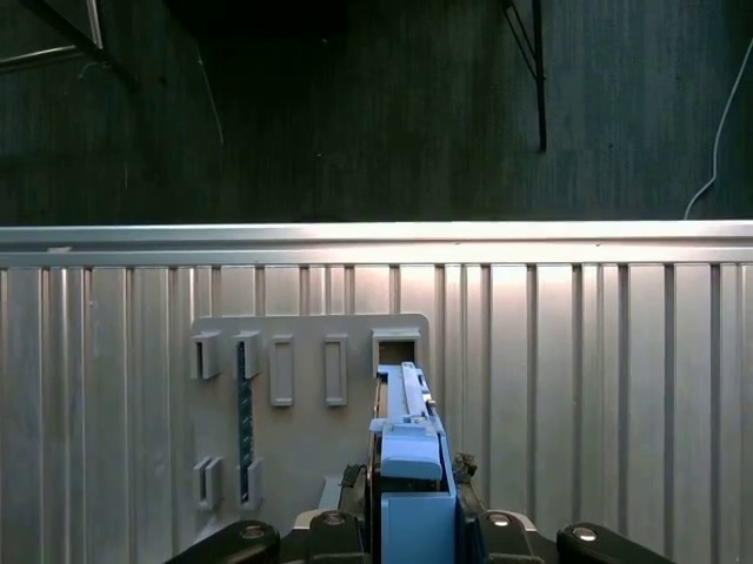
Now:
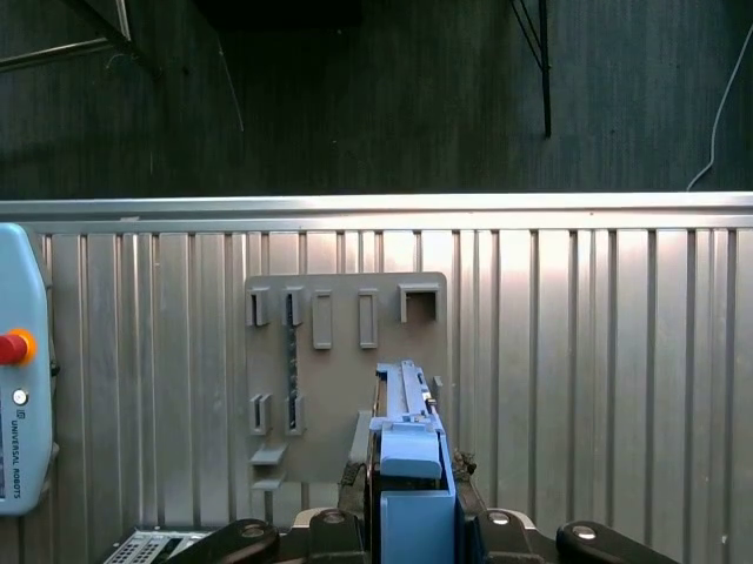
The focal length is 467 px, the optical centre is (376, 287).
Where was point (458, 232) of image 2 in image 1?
[442, 266]
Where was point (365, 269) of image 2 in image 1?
[333, 311]
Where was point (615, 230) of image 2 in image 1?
[627, 265]
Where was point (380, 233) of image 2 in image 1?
[351, 267]
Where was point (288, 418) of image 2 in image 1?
[240, 490]
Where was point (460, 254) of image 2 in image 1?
[445, 293]
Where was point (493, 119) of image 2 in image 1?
[486, 132]
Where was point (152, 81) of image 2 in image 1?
[127, 92]
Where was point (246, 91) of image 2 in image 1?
[226, 102]
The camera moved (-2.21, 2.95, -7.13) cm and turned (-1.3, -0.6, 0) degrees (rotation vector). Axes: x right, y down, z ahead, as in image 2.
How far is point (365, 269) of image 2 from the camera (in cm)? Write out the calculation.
Same point in image 1: (333, 311)
Lens distortion: small
With the camera's turn undone = (333, 311) rotated by (1.3, 0.6, 0) degrees = (338, 300)
Disparity in y = 300 − 269 = 31 px
Pixels from centre = 300 − 287 = 13 px
Depth = (focal length × move down − pixels from centre × move ahead) / disparity = (467 × 2.95 − 13 × (-7.13)) / 31 = (1377.65 − (-92.69)) / 31 = 1470.34 / 31 = 47.4 cm
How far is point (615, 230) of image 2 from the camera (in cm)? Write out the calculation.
Same point in image 1: (627, 265)
Lens distortion: small
With the camera's turn undone = (627, 265) rotated by (1.3, 0.6, 0) degrees = (634, 254)
Disparity in y = 254 − 230 = 24 px
Pixels from centre = 254 − 287 = -33 px
Depth = (focal length × move down − pixels from centre × move ahead) / disparity = (467 × 2.95 − (-33) × (-7.13)) / 24 = (1377.65 − 235.29) / 24 = 1142.36 / 24 = 47.6 cm
